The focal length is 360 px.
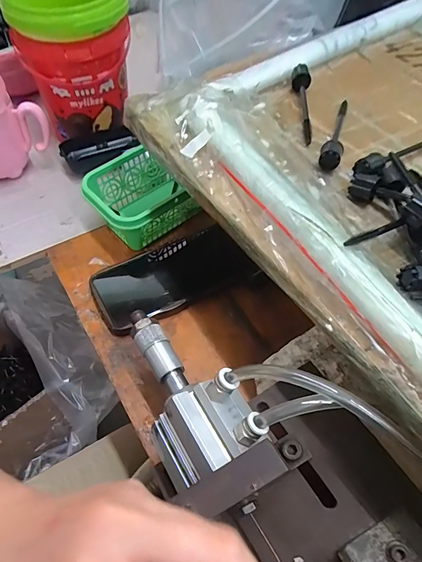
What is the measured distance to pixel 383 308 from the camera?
193 mm

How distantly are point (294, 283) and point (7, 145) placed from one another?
40.7cm

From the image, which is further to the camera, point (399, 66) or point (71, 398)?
point (71, 398)

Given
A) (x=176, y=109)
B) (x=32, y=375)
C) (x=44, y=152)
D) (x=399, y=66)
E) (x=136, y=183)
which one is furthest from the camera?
(x=32, y=375)

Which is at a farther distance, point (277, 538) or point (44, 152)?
point (44, 152)

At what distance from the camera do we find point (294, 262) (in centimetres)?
22.6

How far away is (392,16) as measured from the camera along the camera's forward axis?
1.327ft

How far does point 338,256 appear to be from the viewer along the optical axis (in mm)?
215

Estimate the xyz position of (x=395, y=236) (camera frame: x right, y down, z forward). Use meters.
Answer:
(0.115, -0.025, 0.248)

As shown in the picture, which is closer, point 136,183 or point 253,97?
point 253,97

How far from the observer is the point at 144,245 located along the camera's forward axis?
0.41m

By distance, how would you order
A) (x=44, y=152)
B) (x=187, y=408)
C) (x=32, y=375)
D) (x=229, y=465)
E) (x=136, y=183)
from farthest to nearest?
(x=32, y=375), (x=44, y=152), (x=136, y=183), (x=187, y=408), (x=229, y=465)

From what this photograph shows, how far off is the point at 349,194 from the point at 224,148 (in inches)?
3.64

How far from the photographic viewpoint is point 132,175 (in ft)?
1.45

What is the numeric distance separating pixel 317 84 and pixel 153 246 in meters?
0.21

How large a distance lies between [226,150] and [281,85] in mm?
110

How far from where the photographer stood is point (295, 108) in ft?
1.10

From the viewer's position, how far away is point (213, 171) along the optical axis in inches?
11.17

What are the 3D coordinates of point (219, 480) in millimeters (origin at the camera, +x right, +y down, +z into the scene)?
(4, 108, 181)

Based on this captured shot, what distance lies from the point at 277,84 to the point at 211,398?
275 mm

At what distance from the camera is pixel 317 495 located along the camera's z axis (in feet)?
0.75

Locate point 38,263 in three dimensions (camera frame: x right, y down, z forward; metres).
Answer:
(-0.610, -0.054, 1.264)

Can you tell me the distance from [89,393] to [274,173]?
1.586 feet
